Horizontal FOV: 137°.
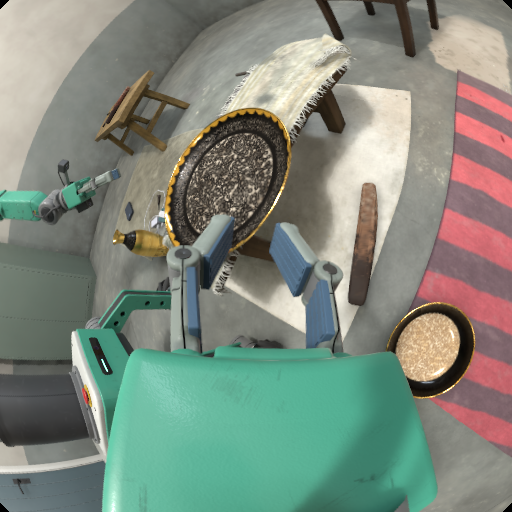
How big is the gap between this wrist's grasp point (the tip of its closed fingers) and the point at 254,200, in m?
0.227

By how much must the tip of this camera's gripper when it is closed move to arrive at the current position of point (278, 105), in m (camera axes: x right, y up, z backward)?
(0.046, 0.288, -0.220)

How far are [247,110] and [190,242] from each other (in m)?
0.285

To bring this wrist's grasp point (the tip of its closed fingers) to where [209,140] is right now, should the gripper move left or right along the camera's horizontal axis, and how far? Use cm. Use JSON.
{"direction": "left", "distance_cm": 10.4}

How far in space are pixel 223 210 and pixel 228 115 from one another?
0.215 metres

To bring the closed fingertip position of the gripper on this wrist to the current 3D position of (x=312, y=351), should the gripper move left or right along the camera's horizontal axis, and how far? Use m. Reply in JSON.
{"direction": "right", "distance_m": 0.017}

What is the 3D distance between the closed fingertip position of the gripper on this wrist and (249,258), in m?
0.456

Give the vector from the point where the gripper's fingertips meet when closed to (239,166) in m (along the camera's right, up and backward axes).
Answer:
(-0.029, 0.157, -0.244)

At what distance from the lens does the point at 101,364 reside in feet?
0.986

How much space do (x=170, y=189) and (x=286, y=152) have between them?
29.3cm

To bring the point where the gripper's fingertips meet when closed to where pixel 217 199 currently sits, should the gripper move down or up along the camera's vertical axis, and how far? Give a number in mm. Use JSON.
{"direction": "up", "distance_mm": 99}

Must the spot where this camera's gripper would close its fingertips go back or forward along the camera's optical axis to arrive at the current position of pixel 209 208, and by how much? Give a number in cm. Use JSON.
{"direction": "forward", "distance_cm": 27.1}

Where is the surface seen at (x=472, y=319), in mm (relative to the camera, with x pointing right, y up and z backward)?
(433, -127, -257)

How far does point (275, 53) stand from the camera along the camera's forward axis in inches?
15.05

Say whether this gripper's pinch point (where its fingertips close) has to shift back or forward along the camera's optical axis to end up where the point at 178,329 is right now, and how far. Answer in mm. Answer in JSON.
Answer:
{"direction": "back", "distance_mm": 61}

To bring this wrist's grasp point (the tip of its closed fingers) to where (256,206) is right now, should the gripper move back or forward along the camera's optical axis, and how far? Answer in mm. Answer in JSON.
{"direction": "forward", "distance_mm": 207}

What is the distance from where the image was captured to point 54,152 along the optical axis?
1.074m

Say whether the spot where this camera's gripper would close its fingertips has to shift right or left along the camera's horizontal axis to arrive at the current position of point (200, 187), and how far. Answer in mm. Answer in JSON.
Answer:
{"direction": "left", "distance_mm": 116}

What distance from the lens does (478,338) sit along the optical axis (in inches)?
9.44

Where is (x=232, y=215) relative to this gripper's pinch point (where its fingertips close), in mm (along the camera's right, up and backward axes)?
(-39, 62, -234)
